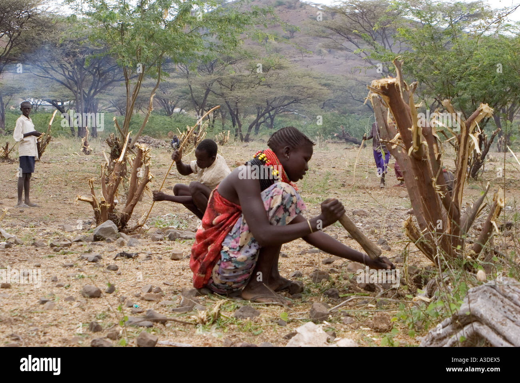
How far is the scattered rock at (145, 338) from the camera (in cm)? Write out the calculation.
Edges: (136, 339), (157, 339)
Actual span ≈ 8.6 cm
Apparent span = 157 - 136 = 21 px
Focal length ≈ 530 px
Depth = focal length * actual span / apparent span = 530 * 8.6 / 21 = 217.0 cm
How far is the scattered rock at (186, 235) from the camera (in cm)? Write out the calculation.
Edges: (177, 234), (195, 234)
Actual span ≈ 16.1 cm
Apparent span = 195 - 177 = 18 px
Depth = focal length * actual span / apparent span = 530 * 16.1 / 18 = 474.1 cm
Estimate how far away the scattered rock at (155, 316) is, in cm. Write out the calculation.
Edges: (145, 313), (167, 321)
Actual span ≈ 10.9 cm
Apparent span = sqrt((167 - 145)^2 + (321 - 313)^2) = 23 px
Depth = focal length * actual span / apparent span = 530 * 10.9 / 23 = 251.2 cm
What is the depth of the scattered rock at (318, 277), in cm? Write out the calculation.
Edges: (309, 276), (329, 276)
Actual span ≈ 12.8 cm
Apparent span = 329 - 309 = 20 px
Depth = focal length * actual span / apparent span = 530 * 12.8 / 20 = 339.2 cm
